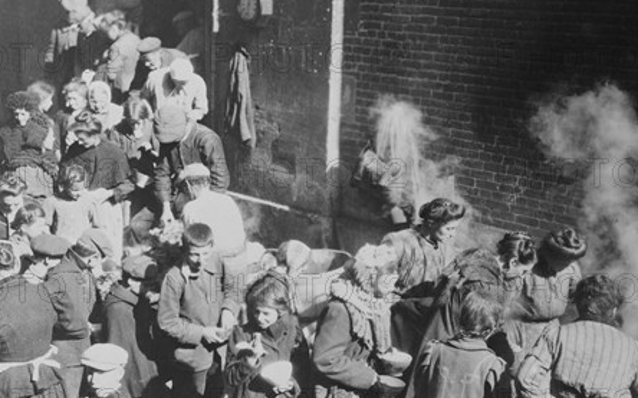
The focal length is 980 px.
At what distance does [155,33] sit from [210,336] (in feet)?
27.7

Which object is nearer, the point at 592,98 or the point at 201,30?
the point at 592,98

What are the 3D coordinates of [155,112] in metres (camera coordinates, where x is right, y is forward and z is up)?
(-1.63, 9.90, 0.86)

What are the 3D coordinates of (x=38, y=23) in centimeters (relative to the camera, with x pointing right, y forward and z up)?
(-425, 1499, 265)

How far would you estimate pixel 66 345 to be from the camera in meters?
6.49

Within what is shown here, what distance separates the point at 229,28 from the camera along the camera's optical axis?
1200cm

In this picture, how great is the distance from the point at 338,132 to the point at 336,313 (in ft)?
17.3

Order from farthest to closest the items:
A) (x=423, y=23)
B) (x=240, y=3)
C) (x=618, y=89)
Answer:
(x=240, y=3), (x=423, y=23), (x=618, y=89)

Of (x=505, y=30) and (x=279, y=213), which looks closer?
(x=505, y=30)

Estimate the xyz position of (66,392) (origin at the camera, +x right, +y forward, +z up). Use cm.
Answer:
(-164, 645, -126)

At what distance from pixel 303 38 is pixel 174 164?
8.29ft

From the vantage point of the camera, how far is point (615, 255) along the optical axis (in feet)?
27.7

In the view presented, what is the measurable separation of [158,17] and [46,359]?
28.8ft

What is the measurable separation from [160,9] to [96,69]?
7.25 ft

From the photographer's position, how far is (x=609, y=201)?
27.8 feet

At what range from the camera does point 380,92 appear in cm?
1045

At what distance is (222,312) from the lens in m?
6.79

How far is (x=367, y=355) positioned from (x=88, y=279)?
2011 millimetres

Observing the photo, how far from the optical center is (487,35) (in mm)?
9344

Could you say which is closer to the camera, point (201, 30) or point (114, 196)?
point (114, 196)

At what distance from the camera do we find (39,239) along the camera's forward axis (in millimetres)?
6399

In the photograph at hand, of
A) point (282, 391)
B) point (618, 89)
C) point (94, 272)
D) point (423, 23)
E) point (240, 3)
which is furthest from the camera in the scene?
point (240, 3)

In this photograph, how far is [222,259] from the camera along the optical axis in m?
6.88
